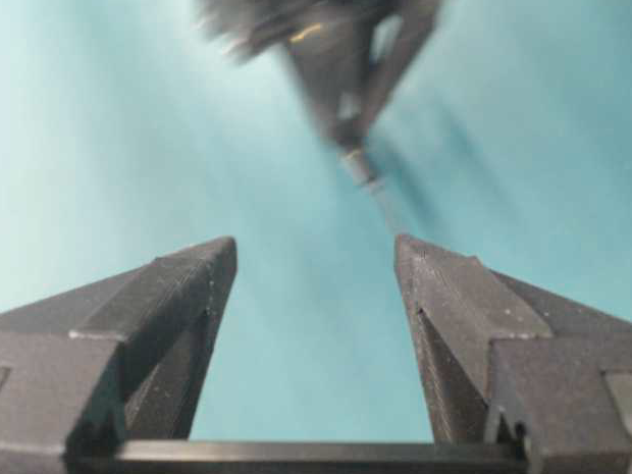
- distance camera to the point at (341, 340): 14.5 in
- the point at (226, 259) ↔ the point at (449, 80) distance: 11.9 in
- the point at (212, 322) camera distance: 5.4 in
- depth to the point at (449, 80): 16.2 in
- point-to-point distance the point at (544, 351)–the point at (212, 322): 2.9 in
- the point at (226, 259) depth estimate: 5.8 in
